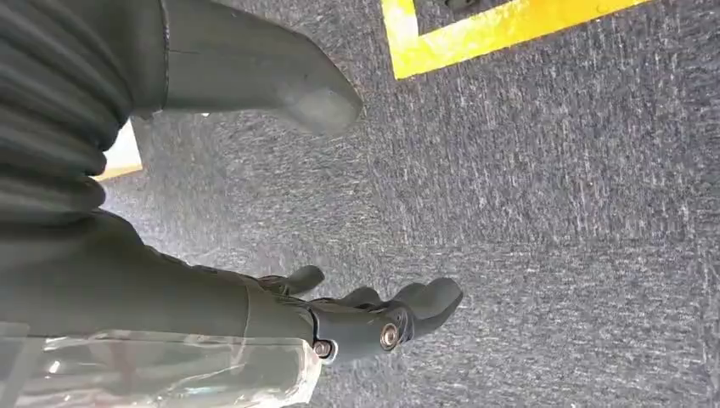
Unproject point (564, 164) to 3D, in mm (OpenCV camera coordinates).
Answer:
(303, -63, 543)

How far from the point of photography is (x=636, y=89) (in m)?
0.475

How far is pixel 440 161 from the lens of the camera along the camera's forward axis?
2.156ft

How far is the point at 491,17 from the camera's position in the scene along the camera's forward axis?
557mm

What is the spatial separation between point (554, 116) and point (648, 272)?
0.847 ft

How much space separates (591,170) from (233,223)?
890 millimetres

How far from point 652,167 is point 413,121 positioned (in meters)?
0.362

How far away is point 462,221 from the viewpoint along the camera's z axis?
65.8cm

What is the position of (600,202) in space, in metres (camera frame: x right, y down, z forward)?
(0.347, -0.006, 0.527)

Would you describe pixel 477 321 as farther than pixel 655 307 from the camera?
Yes

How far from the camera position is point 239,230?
1.059m

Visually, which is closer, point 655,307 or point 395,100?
point 655,307

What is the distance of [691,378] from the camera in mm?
517

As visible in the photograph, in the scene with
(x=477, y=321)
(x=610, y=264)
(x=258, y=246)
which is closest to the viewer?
(x=610, y=264)

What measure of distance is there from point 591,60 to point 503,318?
1.417 feet

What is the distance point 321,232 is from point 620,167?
593 millimetres

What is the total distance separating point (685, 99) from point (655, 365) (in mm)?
377

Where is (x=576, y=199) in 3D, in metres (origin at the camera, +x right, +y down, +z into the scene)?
(0.322, -0.011, 0.544)

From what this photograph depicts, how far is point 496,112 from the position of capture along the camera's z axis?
1.914 feet

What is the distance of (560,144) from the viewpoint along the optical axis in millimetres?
539

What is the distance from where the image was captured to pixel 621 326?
1.800 ft

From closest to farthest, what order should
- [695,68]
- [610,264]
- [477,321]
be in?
[695,68], [610,264], [477,321]

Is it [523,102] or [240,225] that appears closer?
[523,102]
